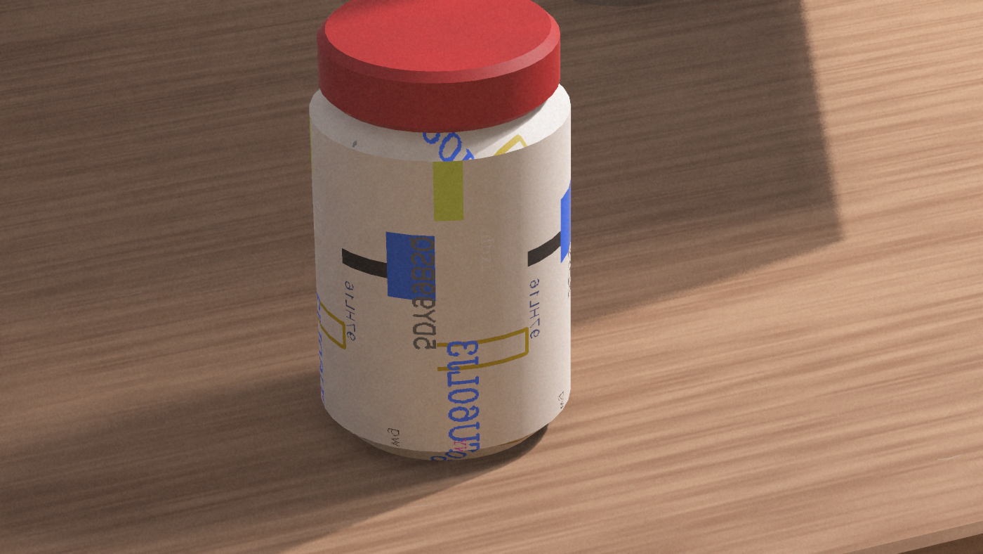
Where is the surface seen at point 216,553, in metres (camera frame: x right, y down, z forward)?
(-0.062, 0.062, 0.693)

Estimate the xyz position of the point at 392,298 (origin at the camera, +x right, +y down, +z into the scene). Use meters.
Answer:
(-0.023, 0.005, 0.703)

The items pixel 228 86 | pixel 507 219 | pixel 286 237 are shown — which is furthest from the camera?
pixel 228 86

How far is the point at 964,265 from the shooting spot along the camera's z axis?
2.671 ft

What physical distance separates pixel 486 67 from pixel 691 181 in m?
0.189

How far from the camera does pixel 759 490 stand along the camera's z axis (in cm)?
71.4

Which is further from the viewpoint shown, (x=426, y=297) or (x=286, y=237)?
(x=286, y=237)

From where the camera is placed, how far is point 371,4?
28.12 inches

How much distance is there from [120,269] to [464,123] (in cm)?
16.6

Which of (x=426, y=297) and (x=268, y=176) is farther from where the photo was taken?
(x=268, y=176)

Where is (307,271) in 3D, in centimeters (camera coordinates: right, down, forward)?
(-4.9, -0.1, 81.5)

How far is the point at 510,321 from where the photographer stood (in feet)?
2.326

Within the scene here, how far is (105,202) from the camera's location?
853 millimetres

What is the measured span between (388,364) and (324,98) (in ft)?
0.208

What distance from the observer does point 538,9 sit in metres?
0.711

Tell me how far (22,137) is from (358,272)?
218 millimetres

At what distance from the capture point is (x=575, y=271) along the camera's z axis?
81.3 centimetres

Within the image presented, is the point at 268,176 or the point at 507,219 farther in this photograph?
the point at 268,176

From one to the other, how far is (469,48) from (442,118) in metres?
0.019

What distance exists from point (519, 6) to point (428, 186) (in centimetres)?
5.3

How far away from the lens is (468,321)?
2.311ft

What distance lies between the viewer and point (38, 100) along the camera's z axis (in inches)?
36.03

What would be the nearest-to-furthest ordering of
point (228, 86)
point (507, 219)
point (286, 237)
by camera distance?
point (507, 219) → point (286, 237) → point (228, 86)
